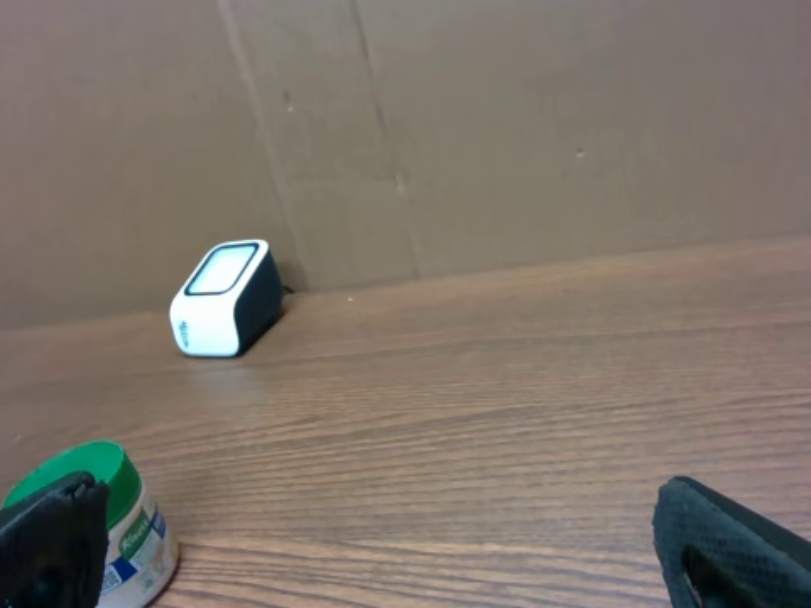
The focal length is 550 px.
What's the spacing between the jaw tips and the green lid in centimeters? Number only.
28.5
